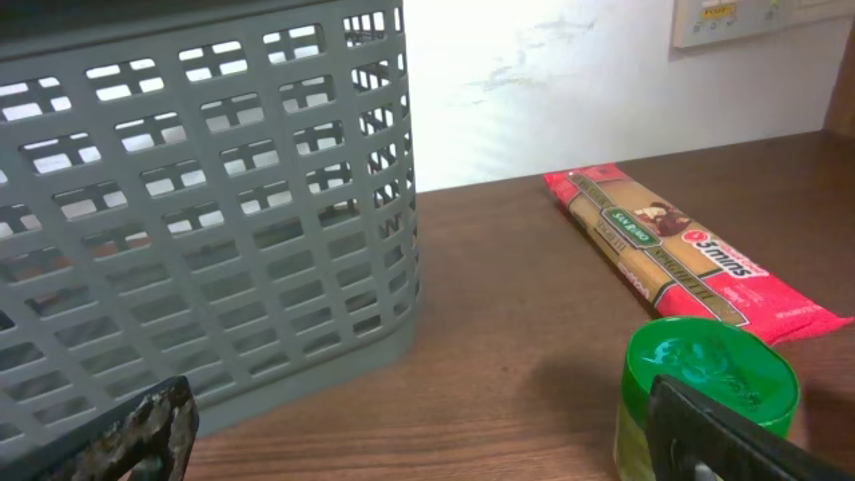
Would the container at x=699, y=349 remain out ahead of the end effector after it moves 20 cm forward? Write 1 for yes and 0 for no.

0

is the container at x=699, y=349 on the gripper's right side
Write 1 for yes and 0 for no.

1

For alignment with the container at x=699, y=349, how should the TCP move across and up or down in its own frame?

right 12.8 cm; down 5.8 cm

